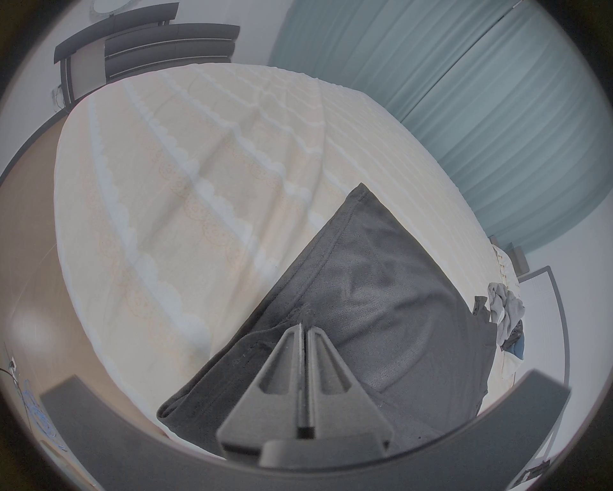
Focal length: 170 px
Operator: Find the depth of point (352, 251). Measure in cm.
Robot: 16 cm
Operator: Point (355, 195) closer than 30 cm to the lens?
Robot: yes
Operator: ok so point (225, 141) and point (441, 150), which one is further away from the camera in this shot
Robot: point (441, 150)
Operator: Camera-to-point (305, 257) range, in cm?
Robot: 14 cm
